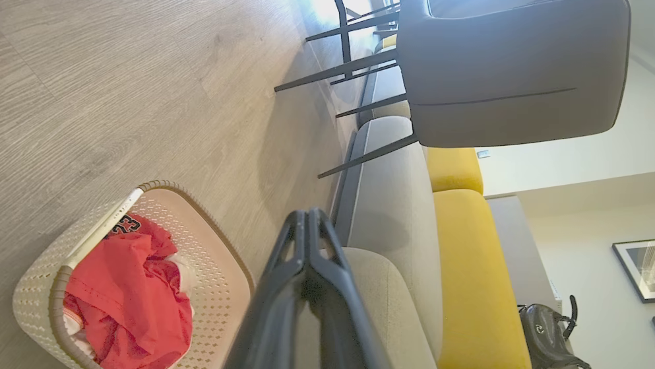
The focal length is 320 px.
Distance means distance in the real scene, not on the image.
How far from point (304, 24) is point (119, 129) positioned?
1145 mm

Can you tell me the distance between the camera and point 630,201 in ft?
7.780

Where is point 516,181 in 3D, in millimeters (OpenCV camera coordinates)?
(1496, -29, 2575)

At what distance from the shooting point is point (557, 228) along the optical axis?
251.2cm

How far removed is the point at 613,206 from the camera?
242.7cm

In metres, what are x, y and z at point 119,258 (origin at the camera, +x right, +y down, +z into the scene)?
(-0.278, 0.099, 0.415)

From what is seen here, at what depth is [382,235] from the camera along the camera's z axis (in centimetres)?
115.9

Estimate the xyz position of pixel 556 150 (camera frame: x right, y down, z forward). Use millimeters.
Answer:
(1853, -280, 2620)

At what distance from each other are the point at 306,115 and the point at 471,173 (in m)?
1.490

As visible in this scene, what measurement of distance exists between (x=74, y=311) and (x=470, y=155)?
243.5 cm

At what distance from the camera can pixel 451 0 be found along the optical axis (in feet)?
3.977

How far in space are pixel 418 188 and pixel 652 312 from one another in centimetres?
180.2

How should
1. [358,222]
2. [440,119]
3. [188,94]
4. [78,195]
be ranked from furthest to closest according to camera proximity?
[358,222] > [440,119] > [188,94] > [78,195]

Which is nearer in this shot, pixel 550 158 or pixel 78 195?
pixel 78 195

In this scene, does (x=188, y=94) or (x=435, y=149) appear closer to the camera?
(x=188, y=94)

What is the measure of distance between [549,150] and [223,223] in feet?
9.319

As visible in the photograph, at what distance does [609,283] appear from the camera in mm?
2087

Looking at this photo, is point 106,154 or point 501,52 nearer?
point 106,154

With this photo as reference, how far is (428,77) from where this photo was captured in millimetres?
971

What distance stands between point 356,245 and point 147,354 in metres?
0.793

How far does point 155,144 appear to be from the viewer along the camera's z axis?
595mm

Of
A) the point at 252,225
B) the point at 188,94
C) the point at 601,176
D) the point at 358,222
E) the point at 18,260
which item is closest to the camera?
the point at 18,260

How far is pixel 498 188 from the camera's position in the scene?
8.520 ft
